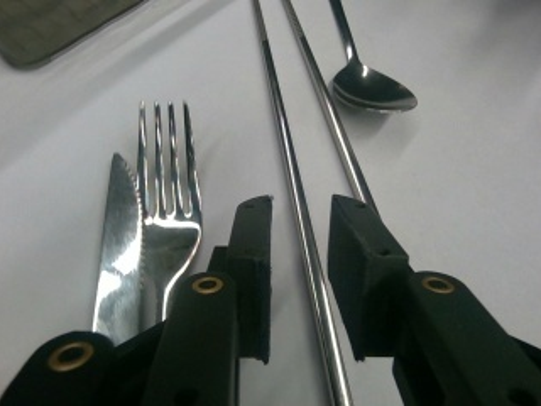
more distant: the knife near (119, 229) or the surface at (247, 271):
The knife near (119, 229)
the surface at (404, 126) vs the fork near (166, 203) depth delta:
40 millimeters
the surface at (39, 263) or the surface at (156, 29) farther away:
The surface at (156, 29)
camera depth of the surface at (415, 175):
167 millimeters
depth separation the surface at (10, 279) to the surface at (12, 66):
38 millimeters
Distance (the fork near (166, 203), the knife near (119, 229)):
19 millimeters
